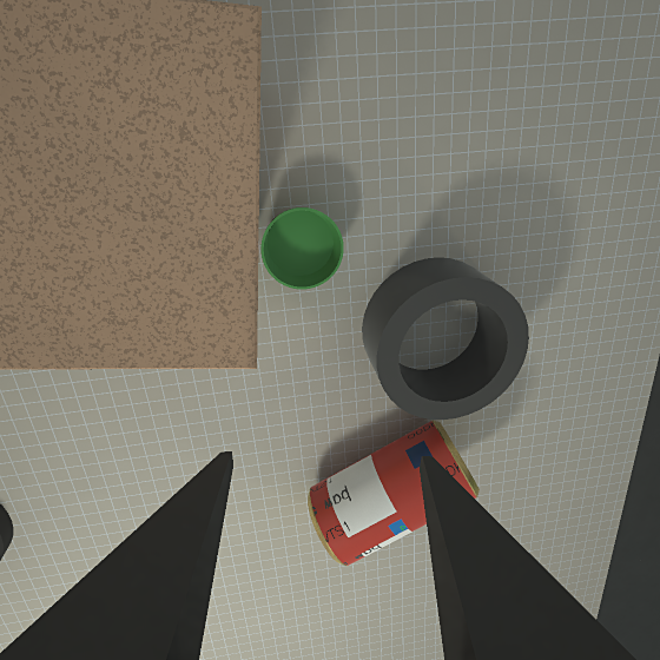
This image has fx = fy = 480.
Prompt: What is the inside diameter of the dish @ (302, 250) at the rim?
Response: Around 5 cm

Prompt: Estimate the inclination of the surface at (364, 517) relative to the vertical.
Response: Around 59°

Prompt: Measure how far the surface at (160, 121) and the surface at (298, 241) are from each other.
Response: Around 21 cm

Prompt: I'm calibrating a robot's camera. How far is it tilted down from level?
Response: Around 65°

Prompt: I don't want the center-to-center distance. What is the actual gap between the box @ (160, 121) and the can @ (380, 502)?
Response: Around 19 cm

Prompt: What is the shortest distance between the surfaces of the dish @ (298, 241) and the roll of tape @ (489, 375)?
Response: Around 4 cm

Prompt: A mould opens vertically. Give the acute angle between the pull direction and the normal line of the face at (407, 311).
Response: Around 1°

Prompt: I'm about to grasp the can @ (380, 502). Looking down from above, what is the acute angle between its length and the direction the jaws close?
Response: Around 31°

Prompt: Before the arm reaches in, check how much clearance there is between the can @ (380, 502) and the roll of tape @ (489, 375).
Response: Around 2 cm

